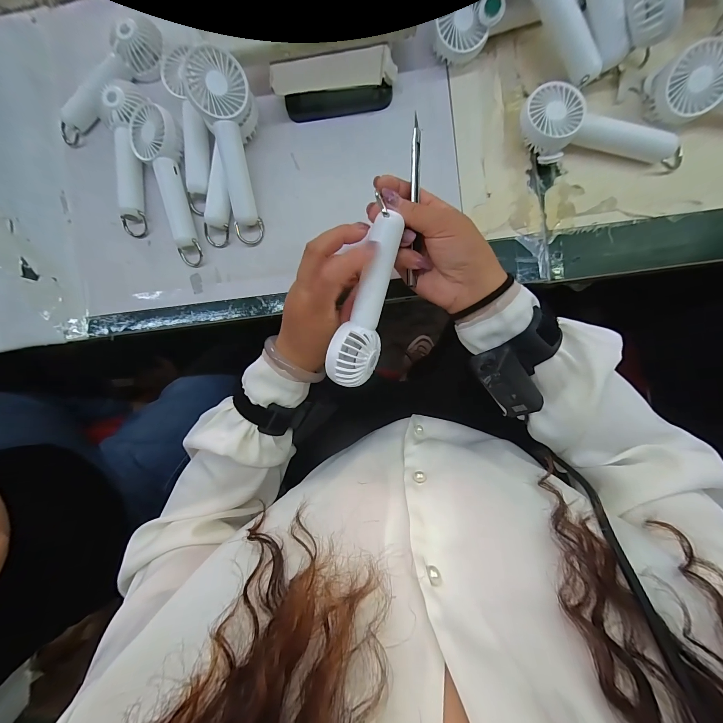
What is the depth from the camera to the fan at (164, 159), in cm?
33.8
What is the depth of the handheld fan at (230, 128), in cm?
31.8
